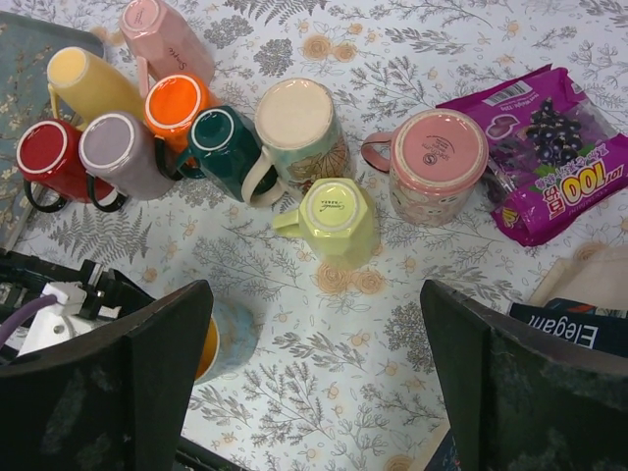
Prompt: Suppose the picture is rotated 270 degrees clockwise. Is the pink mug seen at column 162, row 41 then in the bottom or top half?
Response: bottom

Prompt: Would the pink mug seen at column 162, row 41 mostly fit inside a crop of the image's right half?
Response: no

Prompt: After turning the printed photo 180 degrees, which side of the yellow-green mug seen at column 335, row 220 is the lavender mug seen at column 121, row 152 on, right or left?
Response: right

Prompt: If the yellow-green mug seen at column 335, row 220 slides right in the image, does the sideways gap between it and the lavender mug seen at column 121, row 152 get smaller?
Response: no

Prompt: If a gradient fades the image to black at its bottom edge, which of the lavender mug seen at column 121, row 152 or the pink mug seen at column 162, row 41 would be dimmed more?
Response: the lavender mug

